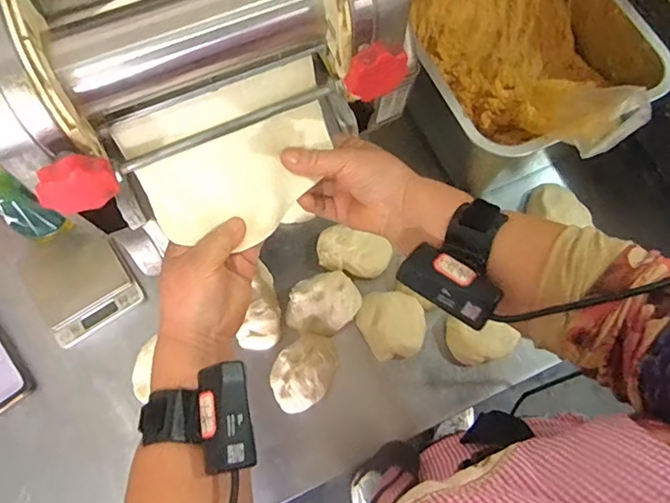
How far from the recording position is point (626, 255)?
0.33 metres

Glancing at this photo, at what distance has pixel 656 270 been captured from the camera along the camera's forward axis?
0.32 meters

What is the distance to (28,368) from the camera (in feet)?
1.93

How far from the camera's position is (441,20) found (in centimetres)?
61.2

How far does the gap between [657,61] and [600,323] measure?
395 mm

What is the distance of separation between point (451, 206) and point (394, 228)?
0.05 m

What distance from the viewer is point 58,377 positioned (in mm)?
586

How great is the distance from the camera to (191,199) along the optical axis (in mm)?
415

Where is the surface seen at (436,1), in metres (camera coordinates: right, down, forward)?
(0.123, -0.303, 0.610)

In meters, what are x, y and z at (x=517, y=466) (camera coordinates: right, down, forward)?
(0.110, 0.130, 0.302)

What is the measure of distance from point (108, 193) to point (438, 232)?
233 mm

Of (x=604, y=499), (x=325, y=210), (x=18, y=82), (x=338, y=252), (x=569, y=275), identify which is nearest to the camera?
(x=604, y=499)

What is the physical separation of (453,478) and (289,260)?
0.37 metres

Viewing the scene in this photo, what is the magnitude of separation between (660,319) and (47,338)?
0.61 meters

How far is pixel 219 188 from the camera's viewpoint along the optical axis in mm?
420

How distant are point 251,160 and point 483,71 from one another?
34.4cm

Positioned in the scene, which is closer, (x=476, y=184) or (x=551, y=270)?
(x=551, y=270)

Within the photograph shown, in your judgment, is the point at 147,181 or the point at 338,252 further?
the point at 338,252

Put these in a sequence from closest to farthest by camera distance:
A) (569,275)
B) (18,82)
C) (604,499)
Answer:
(604,499) < (18,82) < (569,275)

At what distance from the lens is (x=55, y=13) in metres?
0.37

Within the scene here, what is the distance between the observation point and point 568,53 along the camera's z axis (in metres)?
0.65

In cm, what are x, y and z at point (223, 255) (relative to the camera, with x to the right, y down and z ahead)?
(-8.7, 0.3, 40.0)

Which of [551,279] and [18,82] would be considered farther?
[551,279]
